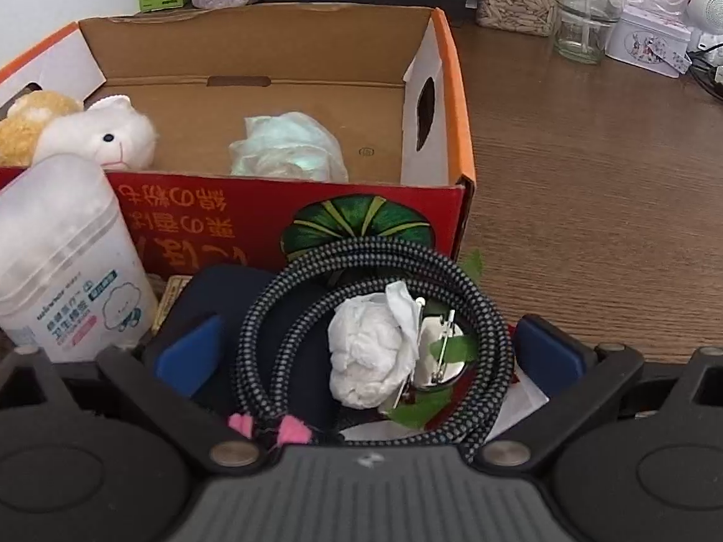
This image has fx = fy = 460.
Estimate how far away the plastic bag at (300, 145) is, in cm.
22.8
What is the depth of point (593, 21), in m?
0.447
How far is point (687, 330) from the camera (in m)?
0.194
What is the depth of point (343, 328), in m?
0.136
